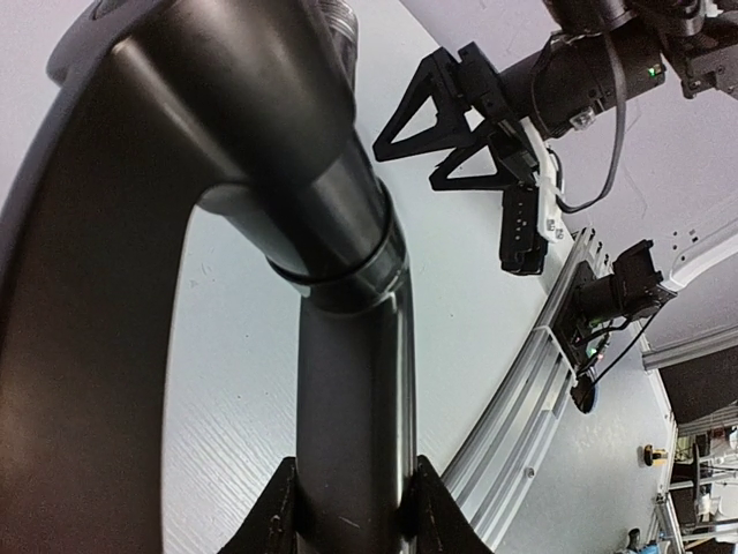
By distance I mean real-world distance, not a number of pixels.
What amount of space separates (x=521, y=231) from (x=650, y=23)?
15.5 centimetres

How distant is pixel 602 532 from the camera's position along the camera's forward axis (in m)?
0.390

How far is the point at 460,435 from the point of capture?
1.079 feet

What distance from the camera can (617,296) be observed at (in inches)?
17.60

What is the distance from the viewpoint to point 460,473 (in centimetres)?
30.4

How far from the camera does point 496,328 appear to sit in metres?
0.409

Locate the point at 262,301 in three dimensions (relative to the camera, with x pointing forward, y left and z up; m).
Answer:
(0.273, 0.068, -0.022)

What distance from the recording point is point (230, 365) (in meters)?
0.243

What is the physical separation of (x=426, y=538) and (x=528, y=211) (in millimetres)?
196

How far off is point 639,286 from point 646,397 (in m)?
0.365

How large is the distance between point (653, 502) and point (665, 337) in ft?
1.079

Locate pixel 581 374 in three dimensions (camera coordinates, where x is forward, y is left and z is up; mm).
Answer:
(463, -303, -141)

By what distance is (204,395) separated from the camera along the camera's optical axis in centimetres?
22.7

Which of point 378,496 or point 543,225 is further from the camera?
point 543,225

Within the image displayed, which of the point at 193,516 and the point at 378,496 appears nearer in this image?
the point at 378,496

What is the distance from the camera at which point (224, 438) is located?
0.732 feet

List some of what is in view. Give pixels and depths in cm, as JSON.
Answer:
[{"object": "pipe", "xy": [346, 381], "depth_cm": 8.0}]

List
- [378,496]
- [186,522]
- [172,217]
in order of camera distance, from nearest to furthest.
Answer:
[172,217]
[378,496]
[186,522]
